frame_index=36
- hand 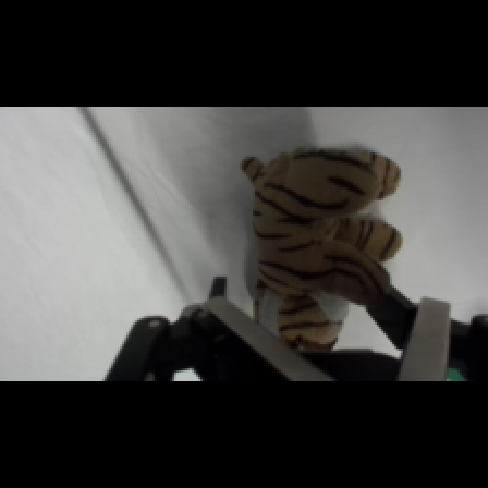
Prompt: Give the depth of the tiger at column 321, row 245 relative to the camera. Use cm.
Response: about 13.5 centimeters

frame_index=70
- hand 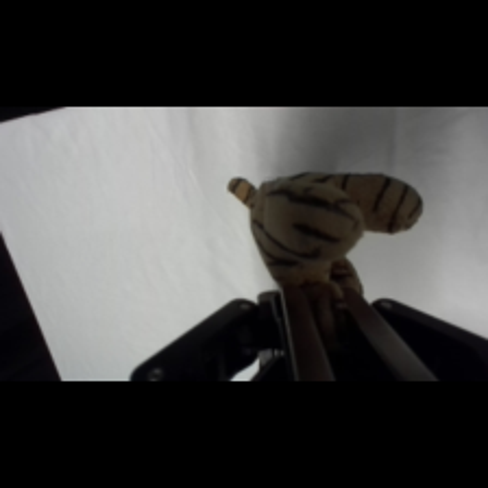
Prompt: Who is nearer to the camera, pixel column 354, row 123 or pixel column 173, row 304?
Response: pixel column 354, row 123

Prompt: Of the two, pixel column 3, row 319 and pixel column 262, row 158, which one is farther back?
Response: pixel column 3, row 319

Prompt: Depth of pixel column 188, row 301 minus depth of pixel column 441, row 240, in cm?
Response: about 9.7 centimeters

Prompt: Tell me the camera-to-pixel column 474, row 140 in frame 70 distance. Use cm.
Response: about 22.0 centimeters

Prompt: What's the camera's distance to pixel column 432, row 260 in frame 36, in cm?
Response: about 18.6 centimeters

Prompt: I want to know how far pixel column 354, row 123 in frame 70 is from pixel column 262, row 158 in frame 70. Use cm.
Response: about 8.8 centimeters

